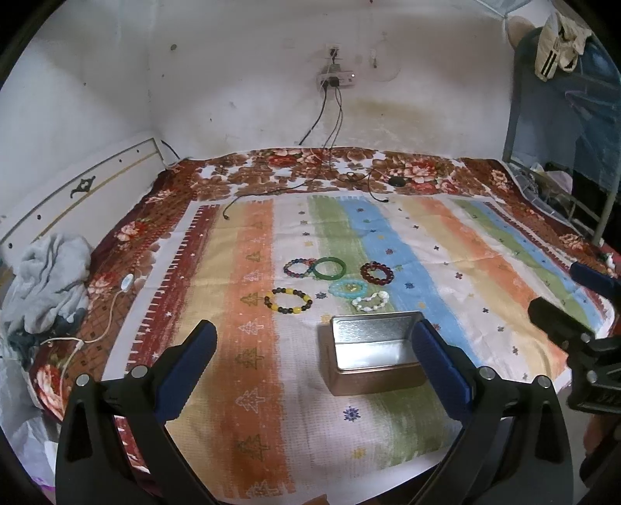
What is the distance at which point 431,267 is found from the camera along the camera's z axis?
51.6cm

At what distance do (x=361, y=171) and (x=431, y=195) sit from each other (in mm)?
333

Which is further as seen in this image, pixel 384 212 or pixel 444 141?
pixel 444 141

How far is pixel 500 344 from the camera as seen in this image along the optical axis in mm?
323

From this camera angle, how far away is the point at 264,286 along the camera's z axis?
18.39 inches

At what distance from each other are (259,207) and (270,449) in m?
0.672

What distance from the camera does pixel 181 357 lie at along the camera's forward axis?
7.5 cm

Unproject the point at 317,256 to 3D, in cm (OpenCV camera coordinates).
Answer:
(0.8, 0.1, 54.9)

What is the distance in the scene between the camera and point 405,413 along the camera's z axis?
0.836ft

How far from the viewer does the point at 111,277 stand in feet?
1.431

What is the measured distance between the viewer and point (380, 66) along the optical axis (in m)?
0.866

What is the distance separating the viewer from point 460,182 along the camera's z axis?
1.009m

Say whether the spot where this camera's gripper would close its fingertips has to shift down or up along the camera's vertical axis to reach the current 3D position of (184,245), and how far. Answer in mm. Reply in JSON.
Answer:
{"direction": "up", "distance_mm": 65}

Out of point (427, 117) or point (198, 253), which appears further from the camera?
point (427, 117)

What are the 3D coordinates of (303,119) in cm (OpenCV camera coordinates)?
(-5.3, -67.5, 104.0)

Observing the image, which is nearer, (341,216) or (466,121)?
(341,216)

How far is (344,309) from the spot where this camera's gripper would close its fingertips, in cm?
30.3

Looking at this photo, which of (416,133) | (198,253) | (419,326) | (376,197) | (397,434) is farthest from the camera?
(416,133)

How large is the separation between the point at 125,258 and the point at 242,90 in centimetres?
93.0

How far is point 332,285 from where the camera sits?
473 mm

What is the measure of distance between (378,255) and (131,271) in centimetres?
61.5

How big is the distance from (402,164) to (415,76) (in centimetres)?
52.1

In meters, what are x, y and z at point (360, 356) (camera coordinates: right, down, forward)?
(0.071, 0.153, 0.338)

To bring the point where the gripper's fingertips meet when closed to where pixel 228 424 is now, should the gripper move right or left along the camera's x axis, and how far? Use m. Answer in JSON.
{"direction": "left", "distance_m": 0.110}

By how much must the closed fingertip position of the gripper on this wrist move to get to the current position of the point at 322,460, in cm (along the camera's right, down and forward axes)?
(1.1, 21.3, 8.1)

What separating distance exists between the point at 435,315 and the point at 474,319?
3.54 inches

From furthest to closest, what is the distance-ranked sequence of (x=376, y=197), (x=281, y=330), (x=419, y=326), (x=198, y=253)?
(x=376, y=197) → (x=198, y=253) → (x=281, y=330) → (x=419, y=326)
